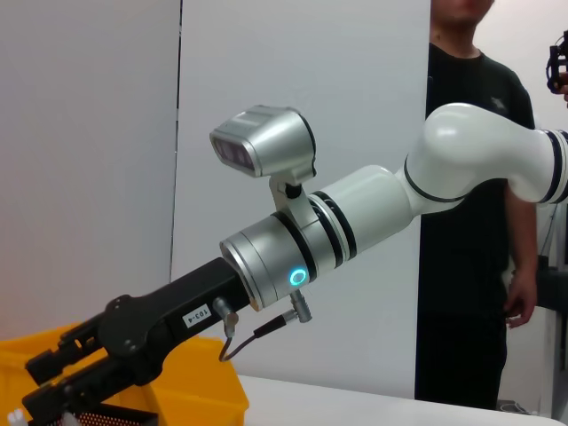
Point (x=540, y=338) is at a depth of 211.6 cm.
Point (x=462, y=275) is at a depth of 105.5 cm.
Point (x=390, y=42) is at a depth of 81.3 cm.
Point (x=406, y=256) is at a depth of 80.6 cm.
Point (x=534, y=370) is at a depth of 212.8 cm.
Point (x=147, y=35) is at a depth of 81.5 cm.
